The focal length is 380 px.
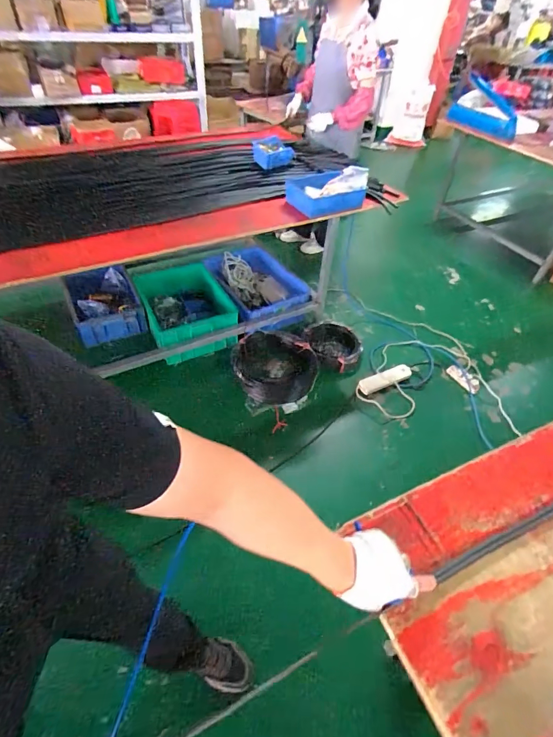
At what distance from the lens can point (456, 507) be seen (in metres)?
0.700

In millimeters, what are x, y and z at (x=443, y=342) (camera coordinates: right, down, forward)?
(915, -143, 2080)

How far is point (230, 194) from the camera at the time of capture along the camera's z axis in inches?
63.90

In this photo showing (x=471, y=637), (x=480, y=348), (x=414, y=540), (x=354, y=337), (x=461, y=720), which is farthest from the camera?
(x=480, y=348)

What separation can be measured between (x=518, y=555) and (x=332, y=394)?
1.179 meters

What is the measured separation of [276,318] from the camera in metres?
2.012

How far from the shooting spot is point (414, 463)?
156.8 cm

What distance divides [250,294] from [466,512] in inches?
70.40

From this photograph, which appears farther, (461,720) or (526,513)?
(526,513)

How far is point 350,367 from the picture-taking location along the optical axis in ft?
6.197

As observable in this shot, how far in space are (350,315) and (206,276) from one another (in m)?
0.891

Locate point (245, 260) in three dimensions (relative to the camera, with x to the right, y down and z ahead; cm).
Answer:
(-19.0, -65.9, 232.0)

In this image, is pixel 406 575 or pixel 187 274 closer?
pixel 406 575

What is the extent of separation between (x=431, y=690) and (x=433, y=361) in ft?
5.522

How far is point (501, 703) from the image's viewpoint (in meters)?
0.515

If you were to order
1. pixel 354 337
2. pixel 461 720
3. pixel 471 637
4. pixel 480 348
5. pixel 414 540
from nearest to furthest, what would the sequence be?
pixel 461 720 → pixel 471 637 → pixel 414 540 → pixel 354 337 → pixel 480 348

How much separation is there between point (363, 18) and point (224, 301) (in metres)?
1.522

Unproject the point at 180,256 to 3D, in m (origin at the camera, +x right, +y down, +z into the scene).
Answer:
(-0.601, -0.695, 2.362)

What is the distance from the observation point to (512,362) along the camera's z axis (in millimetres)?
2070

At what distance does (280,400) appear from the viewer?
5.797 ft

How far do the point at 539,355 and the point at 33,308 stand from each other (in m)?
2.691

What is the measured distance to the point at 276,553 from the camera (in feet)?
1.523
